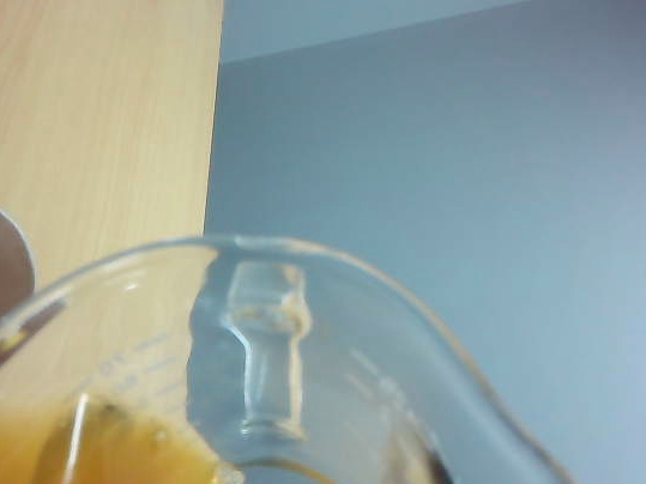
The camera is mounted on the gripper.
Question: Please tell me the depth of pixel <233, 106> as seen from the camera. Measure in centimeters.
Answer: Pixel <233, 106> appears at a camera distance of 216cm.

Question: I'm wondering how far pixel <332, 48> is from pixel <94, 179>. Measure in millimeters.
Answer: Taking depth into account, pixel <94, 179> and pixel <332, 48> are 1808mm apart.

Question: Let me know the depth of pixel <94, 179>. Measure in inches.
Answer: From the lens, pixel <94, 179> is about 19in away.

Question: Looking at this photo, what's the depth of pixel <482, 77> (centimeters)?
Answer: The camera is separated from pixel <482, 77> by 187cm.

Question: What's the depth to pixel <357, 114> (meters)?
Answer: Along the camera's viewing axis, pixel <357, 114> is 1.95m out.

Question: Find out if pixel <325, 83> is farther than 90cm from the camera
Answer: Yes

